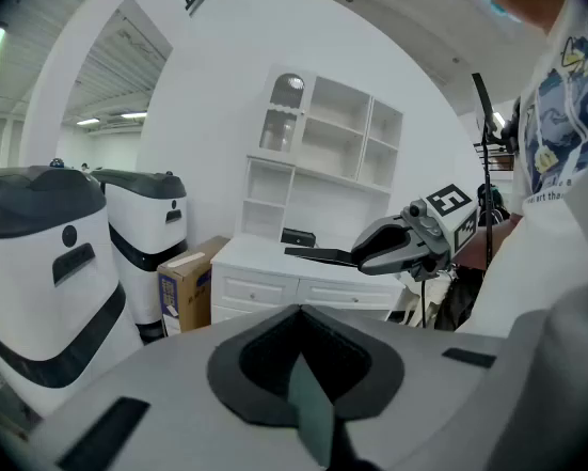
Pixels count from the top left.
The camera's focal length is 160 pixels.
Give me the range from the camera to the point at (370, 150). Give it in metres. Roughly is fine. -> about 1.06m
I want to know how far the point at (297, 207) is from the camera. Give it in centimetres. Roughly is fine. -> about 124cm
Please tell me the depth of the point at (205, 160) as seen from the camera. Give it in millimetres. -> about 1075mm
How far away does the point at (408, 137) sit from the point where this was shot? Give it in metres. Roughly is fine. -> about 1.14m
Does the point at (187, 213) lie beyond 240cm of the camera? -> no
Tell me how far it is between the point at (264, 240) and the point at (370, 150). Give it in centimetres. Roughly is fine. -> about 104cm
